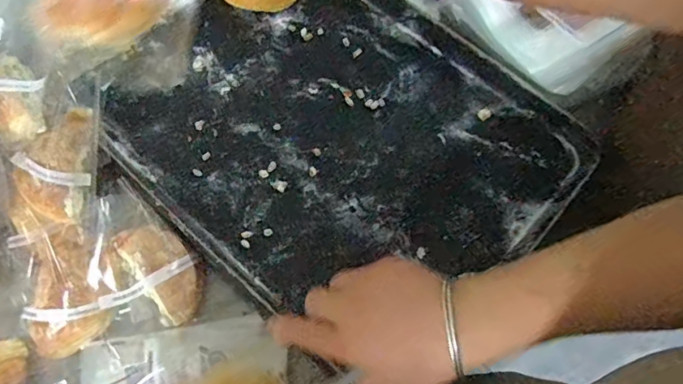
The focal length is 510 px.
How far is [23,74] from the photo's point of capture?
513 millimetres

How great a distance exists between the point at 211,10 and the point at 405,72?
26.5 cm

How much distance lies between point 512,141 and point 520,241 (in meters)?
0.12

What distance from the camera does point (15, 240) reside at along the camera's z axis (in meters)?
0.51

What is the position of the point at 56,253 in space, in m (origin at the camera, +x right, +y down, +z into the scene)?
(-0.288, 0.062, 0.482)

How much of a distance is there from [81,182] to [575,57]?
1.874ft

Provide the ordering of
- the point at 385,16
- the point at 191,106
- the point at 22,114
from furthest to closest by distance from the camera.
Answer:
the point at 385,16, the point at 191,106, the point at 22,114

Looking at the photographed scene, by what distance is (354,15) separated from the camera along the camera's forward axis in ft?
2.20

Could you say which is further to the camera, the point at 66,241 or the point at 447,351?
the point at 66,241

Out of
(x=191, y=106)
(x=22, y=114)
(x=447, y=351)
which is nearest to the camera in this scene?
(x=447, y=351)

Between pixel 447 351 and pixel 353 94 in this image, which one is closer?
pixel 447 351

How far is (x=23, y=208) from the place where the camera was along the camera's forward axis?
1.573 feet

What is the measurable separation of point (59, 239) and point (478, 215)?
18.03 inches

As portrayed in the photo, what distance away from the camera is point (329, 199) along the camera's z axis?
0.57 m

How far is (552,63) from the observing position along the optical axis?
0.65 m

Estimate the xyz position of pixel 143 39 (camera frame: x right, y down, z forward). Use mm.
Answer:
(-252, -195, 625)

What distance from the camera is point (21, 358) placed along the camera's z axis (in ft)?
1.52

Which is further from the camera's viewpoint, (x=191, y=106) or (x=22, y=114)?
(x=191, y=106)

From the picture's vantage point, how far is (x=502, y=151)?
625 mm

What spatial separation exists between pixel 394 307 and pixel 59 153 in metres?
0.36

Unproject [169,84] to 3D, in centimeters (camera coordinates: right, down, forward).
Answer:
(-21.4, -13.4, 61.0)

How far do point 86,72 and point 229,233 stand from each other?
0.895 feet

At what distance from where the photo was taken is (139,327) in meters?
0.54
